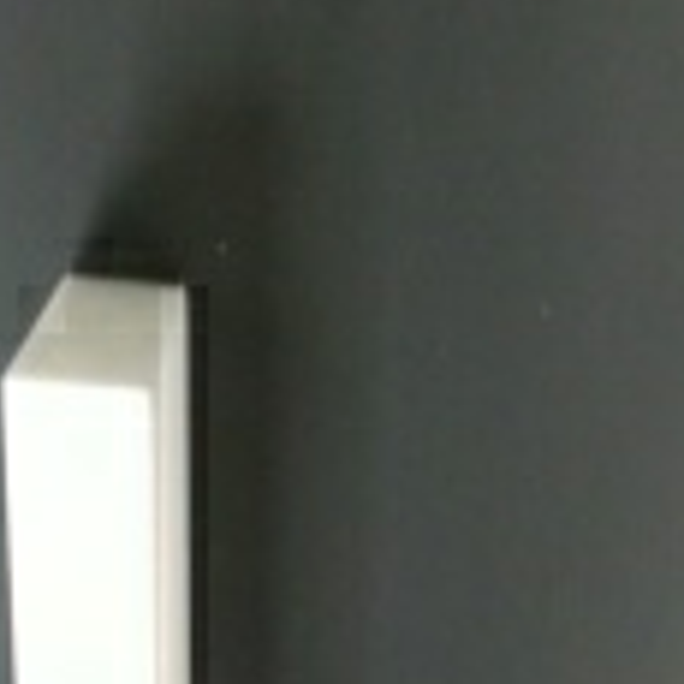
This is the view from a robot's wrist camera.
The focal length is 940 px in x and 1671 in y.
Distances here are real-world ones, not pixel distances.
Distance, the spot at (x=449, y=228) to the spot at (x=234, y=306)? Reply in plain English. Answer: About 38 millimeters apart.
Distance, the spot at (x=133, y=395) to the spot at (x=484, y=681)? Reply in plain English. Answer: About 76 millimeters apart.
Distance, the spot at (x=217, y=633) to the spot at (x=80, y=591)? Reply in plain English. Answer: About 36 millimeters apart.
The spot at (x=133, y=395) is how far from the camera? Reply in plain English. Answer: 142 millimeters from the camera.
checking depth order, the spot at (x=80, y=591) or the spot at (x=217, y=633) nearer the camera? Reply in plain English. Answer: The spot at (x=80, y=591) is nearer.
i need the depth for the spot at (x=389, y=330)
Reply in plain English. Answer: Depth: 168 millimeters.
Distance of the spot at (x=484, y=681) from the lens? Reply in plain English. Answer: 179 millimeters from the camera.
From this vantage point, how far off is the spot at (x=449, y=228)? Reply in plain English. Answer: Approximately 164 millimeters.
